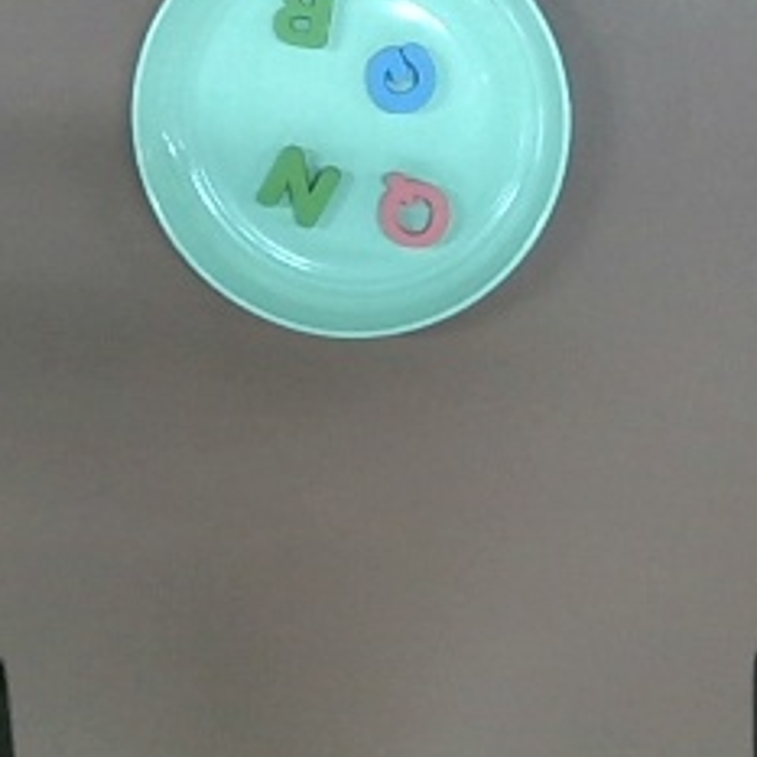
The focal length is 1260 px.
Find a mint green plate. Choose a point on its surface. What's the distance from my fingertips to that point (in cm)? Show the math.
Where the fingertips would meet: at (382, 677), depth ≈ 16.4 cm
Mint green plate: at (352, 118), depth ≈ 58.9 cm
Ahead = object depth - fingertip depth = 58.9 - 16.4 = 42.5 cm
Right of the fingertips ≈ -4.2 cm
Down from the fingertips ≈ -10.7 cm
Straight-line distance = √(ahead² + right² + down²) = √(42.5² + (-4.2)² + (-10.7)²) = 44.0 cm
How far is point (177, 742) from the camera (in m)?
0.655
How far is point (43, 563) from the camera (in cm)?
63.9
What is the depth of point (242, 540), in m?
0.633
